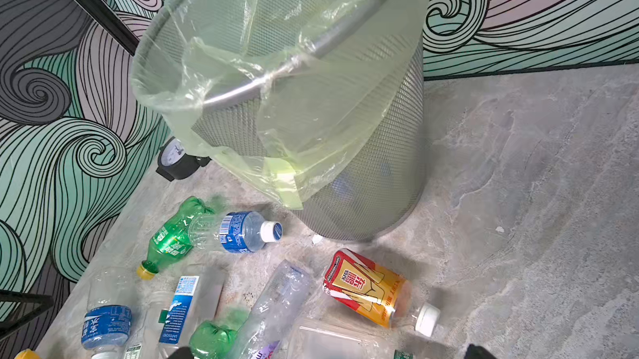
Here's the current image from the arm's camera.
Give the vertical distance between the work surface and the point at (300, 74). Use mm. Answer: About 276 mm
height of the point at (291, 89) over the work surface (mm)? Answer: About 271 mm
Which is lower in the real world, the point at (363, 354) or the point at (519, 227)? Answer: The point at (519, 227)
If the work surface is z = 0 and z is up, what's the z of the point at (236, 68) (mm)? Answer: About 290 mm
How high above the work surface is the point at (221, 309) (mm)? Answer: About 0 mm
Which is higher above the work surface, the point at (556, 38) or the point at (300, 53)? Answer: The point at (300, 53)
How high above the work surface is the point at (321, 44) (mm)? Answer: About 283 mm
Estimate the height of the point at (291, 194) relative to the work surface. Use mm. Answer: About 187 mm
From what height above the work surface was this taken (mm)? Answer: About 360 mm
